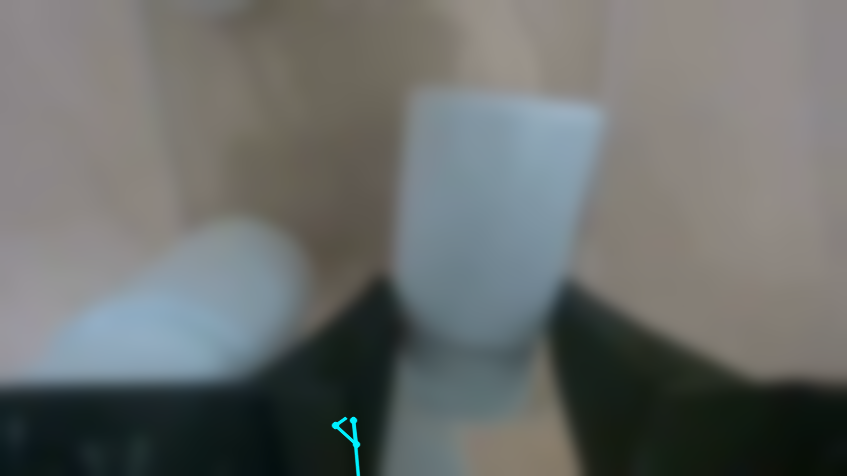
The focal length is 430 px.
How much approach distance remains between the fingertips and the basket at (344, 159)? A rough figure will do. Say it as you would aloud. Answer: two centimetres
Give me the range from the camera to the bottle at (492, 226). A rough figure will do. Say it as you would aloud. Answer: eight centimetres
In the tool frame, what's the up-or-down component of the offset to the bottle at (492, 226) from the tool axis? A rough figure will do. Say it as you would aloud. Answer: three centimetres up
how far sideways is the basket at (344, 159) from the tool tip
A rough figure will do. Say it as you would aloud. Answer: three centimetres left
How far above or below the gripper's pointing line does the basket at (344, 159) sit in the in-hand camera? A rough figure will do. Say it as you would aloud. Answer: three centimetres up
